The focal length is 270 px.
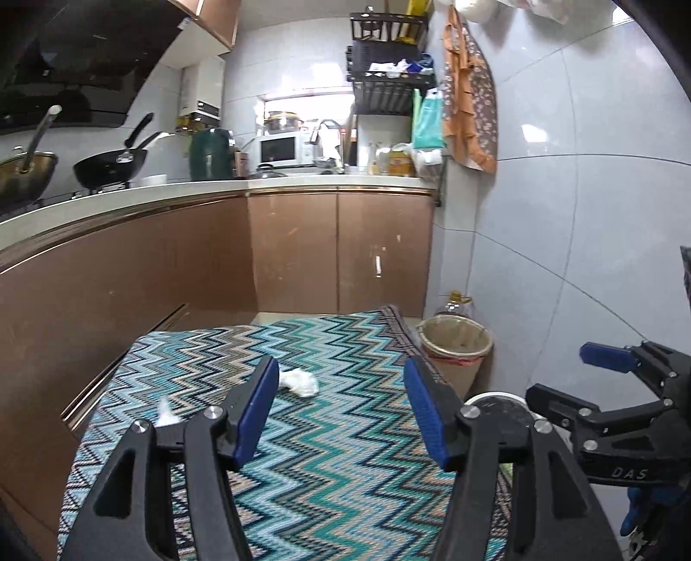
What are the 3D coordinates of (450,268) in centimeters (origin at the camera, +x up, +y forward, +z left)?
(9.8, 109.3, -47.3)

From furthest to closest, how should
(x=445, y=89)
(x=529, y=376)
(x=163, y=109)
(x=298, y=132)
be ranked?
(x=298, y=132)
(x=163, y=109)
(x=445, y=89)
(x=529, y=376)

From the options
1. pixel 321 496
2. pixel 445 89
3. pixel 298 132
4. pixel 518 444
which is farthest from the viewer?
pixel 298 132

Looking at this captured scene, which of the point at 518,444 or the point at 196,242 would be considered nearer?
the point at 518,444

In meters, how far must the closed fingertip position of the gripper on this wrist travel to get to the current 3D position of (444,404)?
0.061

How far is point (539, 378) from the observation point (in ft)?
1.763

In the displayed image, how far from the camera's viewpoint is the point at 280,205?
121.6cm

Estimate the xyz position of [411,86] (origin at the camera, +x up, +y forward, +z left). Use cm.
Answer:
(98.3, 96.7, -33.3)

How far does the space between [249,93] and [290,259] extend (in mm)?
1357

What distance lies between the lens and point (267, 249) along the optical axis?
1.303m

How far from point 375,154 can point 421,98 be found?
704 mm

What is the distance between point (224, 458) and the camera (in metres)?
0.061

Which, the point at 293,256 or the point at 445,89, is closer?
the point at 445,89

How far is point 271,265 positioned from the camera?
4.374 ft

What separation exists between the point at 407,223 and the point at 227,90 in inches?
65.72

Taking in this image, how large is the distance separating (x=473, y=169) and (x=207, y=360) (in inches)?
43.76

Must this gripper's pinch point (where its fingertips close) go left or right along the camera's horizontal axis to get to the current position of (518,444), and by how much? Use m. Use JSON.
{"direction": "right", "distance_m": 0.056}

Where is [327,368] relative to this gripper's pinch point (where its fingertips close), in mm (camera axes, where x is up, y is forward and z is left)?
(-96, 301, 24)

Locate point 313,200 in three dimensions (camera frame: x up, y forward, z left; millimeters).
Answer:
(427, 1197, 134)

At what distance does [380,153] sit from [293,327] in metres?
1.427

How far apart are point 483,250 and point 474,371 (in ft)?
1.537

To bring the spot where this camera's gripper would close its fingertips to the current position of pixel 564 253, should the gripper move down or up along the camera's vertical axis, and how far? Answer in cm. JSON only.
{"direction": "up", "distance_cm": 12.2}

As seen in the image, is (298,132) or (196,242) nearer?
(196,242)

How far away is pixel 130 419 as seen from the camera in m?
0.270

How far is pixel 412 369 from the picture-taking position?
0.357ft

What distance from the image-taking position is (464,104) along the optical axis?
0.740 m

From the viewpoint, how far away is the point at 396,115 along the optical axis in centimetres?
149.1
